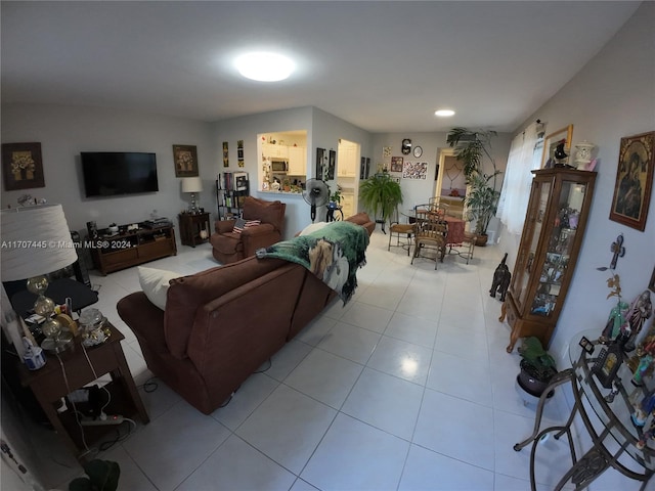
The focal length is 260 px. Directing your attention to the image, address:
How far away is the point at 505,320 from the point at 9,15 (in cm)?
419

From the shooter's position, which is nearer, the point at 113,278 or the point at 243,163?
the point at 113,278

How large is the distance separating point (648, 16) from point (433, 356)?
7.58 feet

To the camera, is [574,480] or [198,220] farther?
[198,220]

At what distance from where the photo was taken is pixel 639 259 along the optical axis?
48.2 inches

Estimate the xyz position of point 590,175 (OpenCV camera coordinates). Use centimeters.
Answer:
(171, -46, 171)

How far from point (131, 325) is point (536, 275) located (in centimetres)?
282

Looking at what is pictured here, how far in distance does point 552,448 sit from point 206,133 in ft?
19.6

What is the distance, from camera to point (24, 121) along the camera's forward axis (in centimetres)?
309

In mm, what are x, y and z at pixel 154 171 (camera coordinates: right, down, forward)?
(-2813, -1203, 4262)

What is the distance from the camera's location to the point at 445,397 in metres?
1.72

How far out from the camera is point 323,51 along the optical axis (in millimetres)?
1926

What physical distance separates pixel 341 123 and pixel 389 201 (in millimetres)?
1945

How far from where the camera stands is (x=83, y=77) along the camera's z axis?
2436 mm

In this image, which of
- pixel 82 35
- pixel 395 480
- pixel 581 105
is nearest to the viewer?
pixel 395 480

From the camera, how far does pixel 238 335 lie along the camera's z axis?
1443 millimetres

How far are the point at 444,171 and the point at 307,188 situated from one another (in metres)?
6.63

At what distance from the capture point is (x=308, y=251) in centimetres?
174

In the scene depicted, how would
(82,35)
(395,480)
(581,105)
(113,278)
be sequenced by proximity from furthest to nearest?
1. (113,278)
2. (581,105)
3. (82,35)
4. (395,480)

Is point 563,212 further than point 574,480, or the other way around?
point 563,212

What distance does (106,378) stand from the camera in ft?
5.88

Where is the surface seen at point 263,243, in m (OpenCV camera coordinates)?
(-0.96, -0.02, 3.96)

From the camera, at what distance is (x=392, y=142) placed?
20.1 ft
